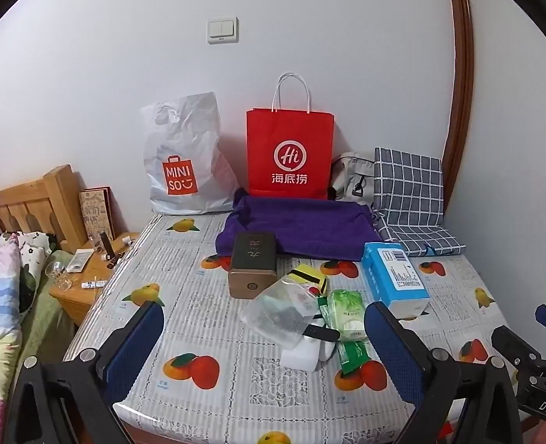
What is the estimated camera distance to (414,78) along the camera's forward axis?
586 mm

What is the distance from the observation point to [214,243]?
21.27 inches

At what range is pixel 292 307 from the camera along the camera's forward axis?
338mm

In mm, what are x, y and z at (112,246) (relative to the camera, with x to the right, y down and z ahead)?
(-621, 87, 778)

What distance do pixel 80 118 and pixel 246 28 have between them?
2.191ft

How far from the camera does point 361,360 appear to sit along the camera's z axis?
11.79 inches

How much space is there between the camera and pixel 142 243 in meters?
0.527

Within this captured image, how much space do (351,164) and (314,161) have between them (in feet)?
0.370

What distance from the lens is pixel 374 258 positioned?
16.83 inches

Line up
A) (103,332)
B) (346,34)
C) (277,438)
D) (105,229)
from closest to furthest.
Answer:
(277,438) → (103,332) → (346,34) → (105,229)

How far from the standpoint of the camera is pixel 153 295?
1.297ft

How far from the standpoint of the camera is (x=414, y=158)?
60.4 cm

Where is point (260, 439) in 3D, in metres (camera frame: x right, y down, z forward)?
(-0.012, 0.263, 0.202)

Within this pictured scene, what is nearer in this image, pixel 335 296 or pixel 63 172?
pixel 335 296

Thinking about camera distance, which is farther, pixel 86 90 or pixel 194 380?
pixel 86 90

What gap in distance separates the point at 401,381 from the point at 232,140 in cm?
73.6

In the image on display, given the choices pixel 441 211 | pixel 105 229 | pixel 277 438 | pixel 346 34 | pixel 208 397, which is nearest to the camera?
pixel 277 438

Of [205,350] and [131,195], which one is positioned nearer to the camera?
[205,350]

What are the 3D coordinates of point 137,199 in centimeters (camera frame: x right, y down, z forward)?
(-51.2, -9.1, 80.5)

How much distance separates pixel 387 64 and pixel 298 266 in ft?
2.202

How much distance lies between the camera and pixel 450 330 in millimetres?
330

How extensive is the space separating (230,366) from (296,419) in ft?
0.394

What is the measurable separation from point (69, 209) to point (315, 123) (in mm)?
936
